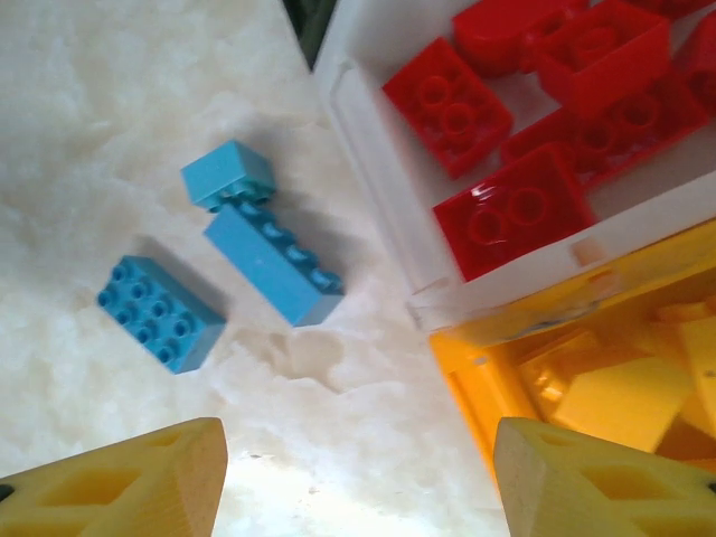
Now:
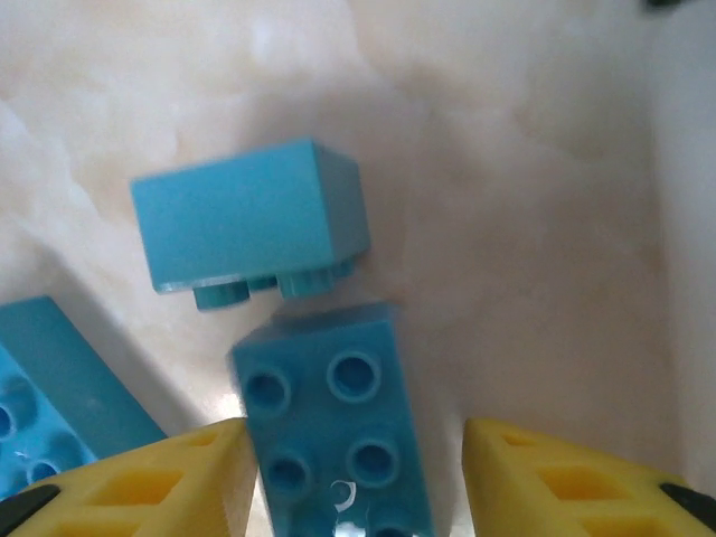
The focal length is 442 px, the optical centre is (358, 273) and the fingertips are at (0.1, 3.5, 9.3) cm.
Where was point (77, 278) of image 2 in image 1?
[162, 244]
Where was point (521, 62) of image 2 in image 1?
[314, 104]
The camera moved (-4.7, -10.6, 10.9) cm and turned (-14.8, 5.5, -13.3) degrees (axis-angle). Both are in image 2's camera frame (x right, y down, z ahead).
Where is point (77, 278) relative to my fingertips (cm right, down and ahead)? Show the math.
Match in image 1: (162, 244)
Lens distortion: small
Corrected for the turn = (162, 244) rotated by (14.8, -5.5, 13.3) degrees = (121, 64)
Disparity in y = 64 - 278 = -214 px
Pixels from centre = 64 - 273 = -209 px
Depth = (focal length · move down - pixels from centre · move ahead) / disparity = (442 · (-10.6) - (-209) · 10.9) / (-214) = (-4685.2 - (-2278.1)) / (-214) = -2407.1 / (-214) = 11.2 cm
Right of the camera = (x - centre x) · depth / focal length = (77 - 358) · 11.2 / 442 = -7.1 cm
Down from the camera = (y - centre y) · depth / focal length = (278 - 273) · 11.2 / 442 = 0.1 cm
Offset = (right, down, depth) - fingertips = (-7.1, 0.1, 11.2) - (0.1, 3.5, 9.3) = (-7.2, -3.4, 1.9) cm
Is that point where the fingertips would close? no
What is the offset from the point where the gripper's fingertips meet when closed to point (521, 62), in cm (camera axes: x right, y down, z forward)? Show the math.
Match in image 1: (314, 104)
Lens distortion: small
Corrected for the turn = (314, 104) rotated by (14.8, -5.5, 13.3) degrees = (322, -59)
Disparity in x = 322 - 521 = -199 px
Pixels from centre = 322 - 358 = -36 px
Depth = (focal length · move right - pixels from centre · move ahead) / disparity = (442 · (-4.7) - (-36) · 10.9) / (-199) = (-2077.4 - (-392.4)) / (-199) = -1685 / (-199) = 8.5 cm
Right of the camera = (x - centre x) · depth / focal length = (521 - 358) · 8.5 / 442 = 3.1 cm
Down from the camera = (y - centre y) · depth / focal length = (62 - 273) · 8.5 / 442 = -4.1 cm
Offset = (right, down, depth) - fingertips = (3.1, -4.1, 8.5) - (0.1, 3.5, 9.3) = (3.0, -7.6, -0.8) cm
Is that point where the fingertips would close? no
